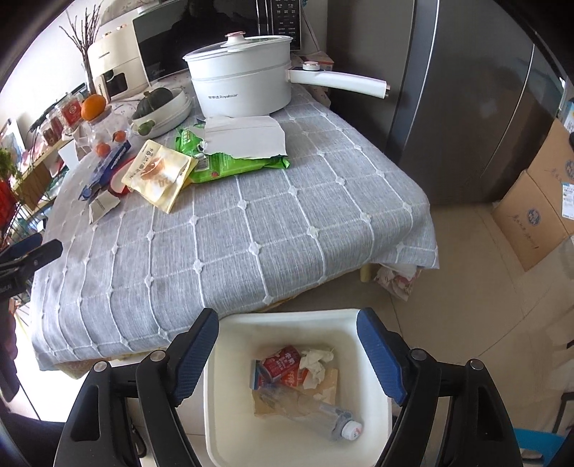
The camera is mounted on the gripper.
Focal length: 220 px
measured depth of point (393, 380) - 3 in
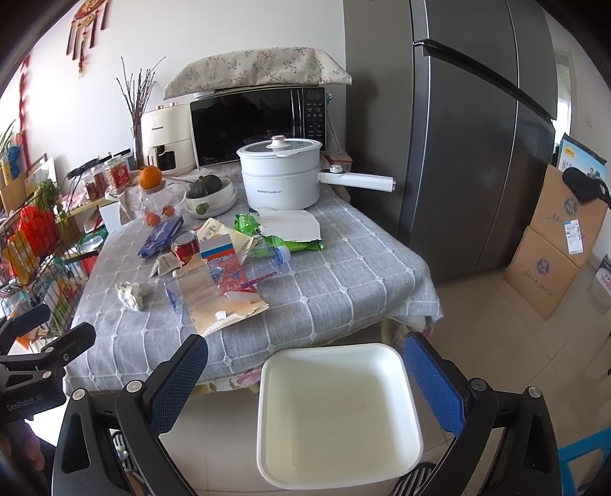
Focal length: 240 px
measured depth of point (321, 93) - 24 in
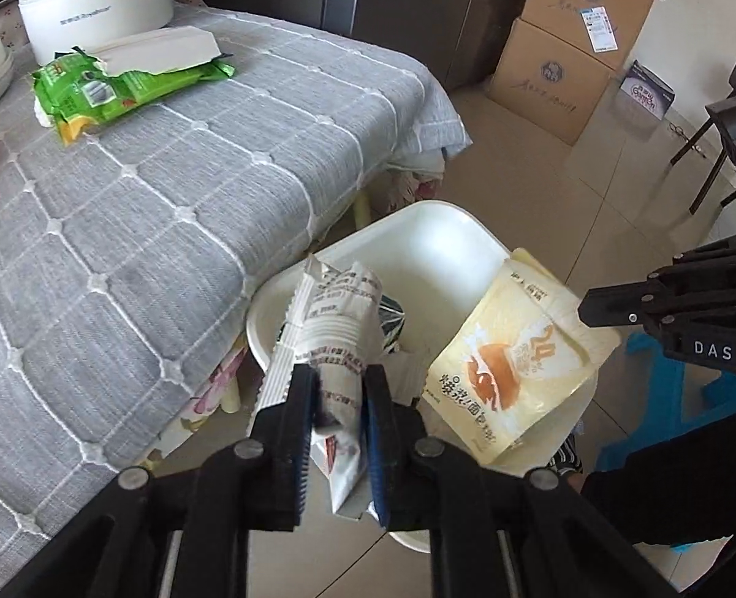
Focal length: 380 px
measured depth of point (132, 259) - 7 in
